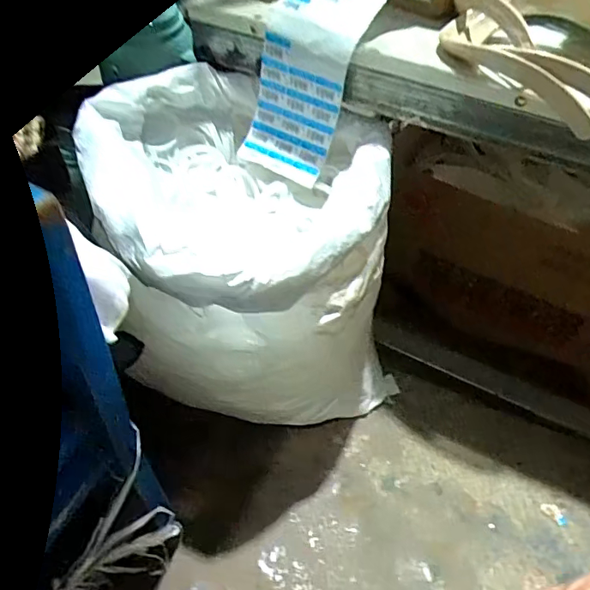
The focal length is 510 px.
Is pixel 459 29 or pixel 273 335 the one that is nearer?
pixel 273 335

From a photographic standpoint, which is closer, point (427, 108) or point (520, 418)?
point (427, 108)

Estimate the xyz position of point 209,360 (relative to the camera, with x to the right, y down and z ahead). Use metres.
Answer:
(-0.091, 0.070, 0.545)

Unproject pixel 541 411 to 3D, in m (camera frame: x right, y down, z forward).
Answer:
(0.386, 0.182, 0.798)

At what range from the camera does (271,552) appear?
64.6 cm

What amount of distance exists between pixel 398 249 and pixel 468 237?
130 millimetres

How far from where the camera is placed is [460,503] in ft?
2.32

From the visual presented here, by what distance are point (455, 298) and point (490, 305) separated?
64 millimetres

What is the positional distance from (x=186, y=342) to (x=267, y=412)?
19.6 cm

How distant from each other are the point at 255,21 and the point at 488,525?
71.5cm

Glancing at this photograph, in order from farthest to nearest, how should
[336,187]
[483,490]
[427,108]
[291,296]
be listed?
[483,490] → [336,187] → [427,108] → [291,296]

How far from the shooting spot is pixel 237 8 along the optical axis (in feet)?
2.04

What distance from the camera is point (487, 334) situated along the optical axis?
99.1 centimetres

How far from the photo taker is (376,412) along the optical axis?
0.80 m

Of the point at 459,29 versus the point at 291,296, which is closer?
the point at 291,296

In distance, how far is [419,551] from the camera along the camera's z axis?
660 mm

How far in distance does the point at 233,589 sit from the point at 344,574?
137 mm

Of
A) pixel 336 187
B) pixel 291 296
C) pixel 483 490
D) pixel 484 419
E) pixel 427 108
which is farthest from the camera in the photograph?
pixel 484 419

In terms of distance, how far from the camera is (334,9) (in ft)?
2.03

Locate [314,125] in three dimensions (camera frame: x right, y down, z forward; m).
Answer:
(0.024, -0.211, 0.637)

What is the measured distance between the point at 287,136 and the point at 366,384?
0.39 m

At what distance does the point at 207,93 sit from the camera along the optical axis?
676 millimetres

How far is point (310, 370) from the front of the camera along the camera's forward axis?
0.61 meters
